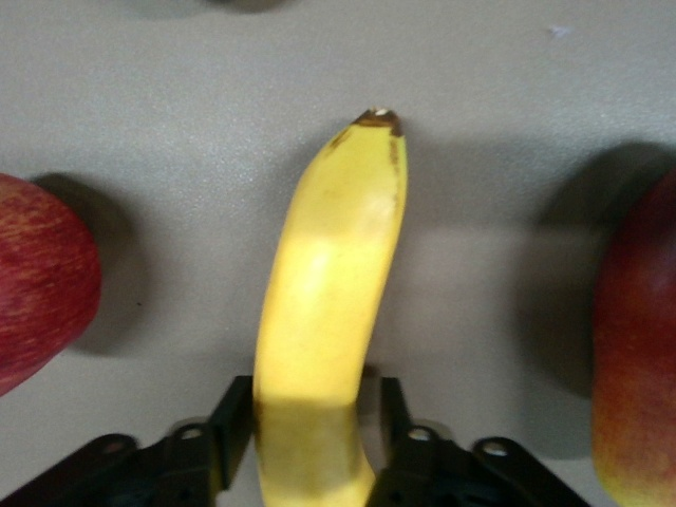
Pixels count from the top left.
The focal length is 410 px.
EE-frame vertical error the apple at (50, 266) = Up by 6.3 cm
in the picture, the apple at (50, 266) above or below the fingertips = Above
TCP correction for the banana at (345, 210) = Right by 1.2 cm, up by 8.0 cm
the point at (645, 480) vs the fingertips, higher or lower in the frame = Lower
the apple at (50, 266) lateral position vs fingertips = Left by 7.7 cm
